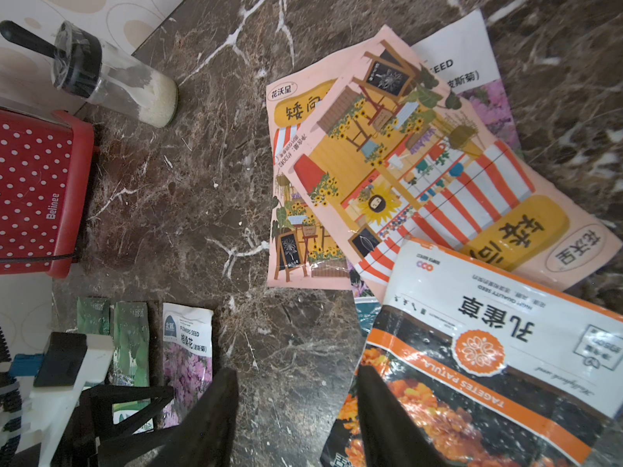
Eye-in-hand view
If someone at the camera is told to take the rightmost of the two, which do they pick, the black lid or the marigold packet at <509, 365>?
A) the marigold packet
B) the black lid
A
Measuring each object's horizontal distance from the right edge of the image, which is closer, the marigold packet at <509, 365> or the black lid?
A) the black lid
B) the marigold packet
B
If the photo is cropped starting at the lower edge, would the black lid be removed before the marigold packet at <509, 365>?
A) yes
B) no
B
If you crop this photo from the bottom edge upward, is the marigold packet at <509, 365> the last of the two to be cut away, compared with the black lid?
A) no
B) yes
A
